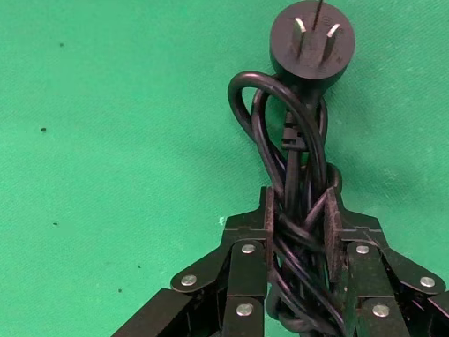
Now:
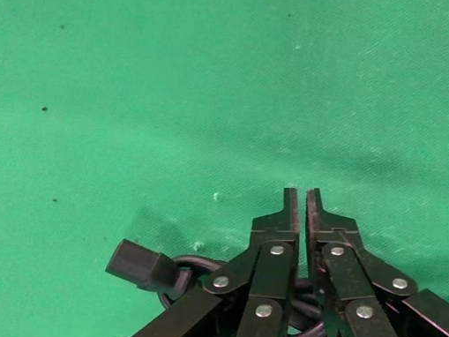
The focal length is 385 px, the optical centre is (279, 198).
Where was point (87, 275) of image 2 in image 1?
[89, 301]
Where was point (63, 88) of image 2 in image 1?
[63, 108]
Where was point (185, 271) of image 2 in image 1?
hidden
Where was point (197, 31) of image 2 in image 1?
[200, 48]
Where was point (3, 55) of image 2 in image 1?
[1, 74]
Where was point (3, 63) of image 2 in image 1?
[0, 83]
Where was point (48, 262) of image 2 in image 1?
[49, 287]
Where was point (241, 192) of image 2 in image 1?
hidden
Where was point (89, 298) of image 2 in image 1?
[91, 325]
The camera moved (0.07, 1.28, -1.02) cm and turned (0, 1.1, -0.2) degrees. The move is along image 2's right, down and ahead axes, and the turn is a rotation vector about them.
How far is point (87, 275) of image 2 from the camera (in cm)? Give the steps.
Match in image 1: (89, 301)
Lens distortion: small
Corrected for the turn = (89, 301) rotated by (0, -1.1, 0.2) degrees = (79, 301)
Disparity in y = 301 - 275 = 26 px
Pixels from centre = 301 - 198 = 103 px
Depth = (focal length * move down - pixels from centre * move ahead) / disparity = (385 * 1.28 - 103 * (-1.02)) / 26 = (492.8 - (-105.06)) / 26 = 597.86 / 26 = 23.0 cm
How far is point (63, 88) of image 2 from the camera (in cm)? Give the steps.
Match in image 1: (63, 108)
Lens distortion: small
Corrected for the turn = (63, 108) rotated by (0, -1.1, 0.2) degrees = (53, 106)
Disparity in y = 106 - 88 = 18 px
Pixels from centre = 106 - 198 = -92 px
Depth = (focal length * move down - pixels from centre * move ahead) / disparity = (385 * 1.28 - (-92) * (-1.02)) / 18 = (492.8 - 93.84) / 18 = 398.96 / 18 = 22.2 cm
